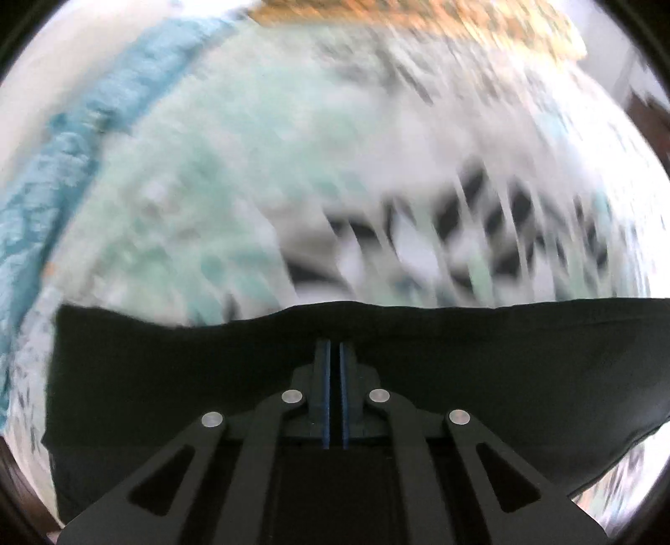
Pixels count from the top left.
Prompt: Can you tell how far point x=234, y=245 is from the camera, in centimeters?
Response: 19.2 cm

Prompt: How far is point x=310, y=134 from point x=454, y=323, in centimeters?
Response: 21.9 cm

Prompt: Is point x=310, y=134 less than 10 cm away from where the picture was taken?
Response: no

